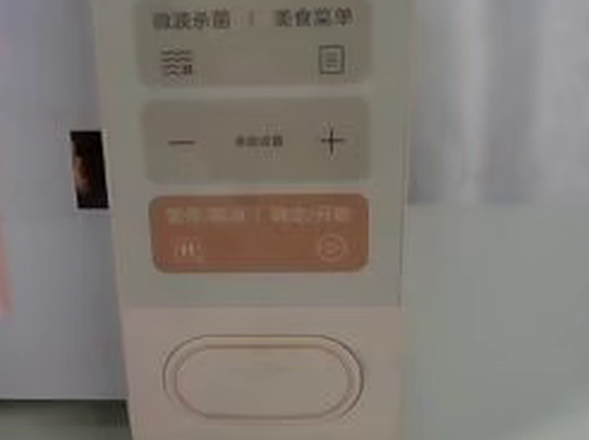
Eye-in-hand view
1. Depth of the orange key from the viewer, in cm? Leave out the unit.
25.2
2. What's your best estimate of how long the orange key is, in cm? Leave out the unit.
5.7
